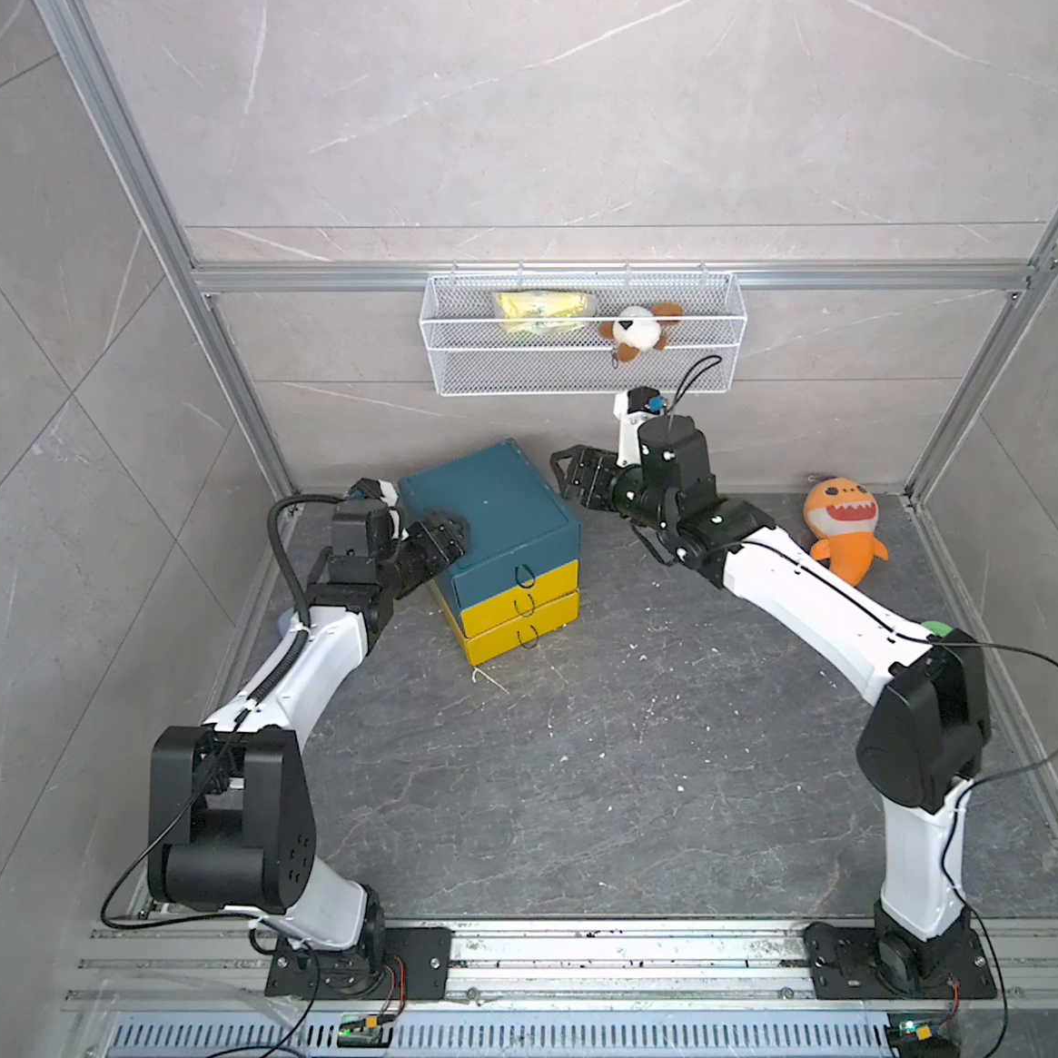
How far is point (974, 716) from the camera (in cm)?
52.8
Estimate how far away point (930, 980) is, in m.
0.68
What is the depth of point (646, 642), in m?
1.03
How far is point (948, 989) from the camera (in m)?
0.73
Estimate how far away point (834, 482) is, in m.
1.14
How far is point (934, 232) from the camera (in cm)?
90.8
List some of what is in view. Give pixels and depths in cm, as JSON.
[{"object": "brown white plush dog", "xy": [635, 331], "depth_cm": 87.2}, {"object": "yellow item in basket", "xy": [519, 312], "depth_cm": 85.5}]
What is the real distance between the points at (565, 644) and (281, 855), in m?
0.62
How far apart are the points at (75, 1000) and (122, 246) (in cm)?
89.0
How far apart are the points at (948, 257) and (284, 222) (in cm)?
92.4
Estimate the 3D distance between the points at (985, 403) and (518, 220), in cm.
80.8
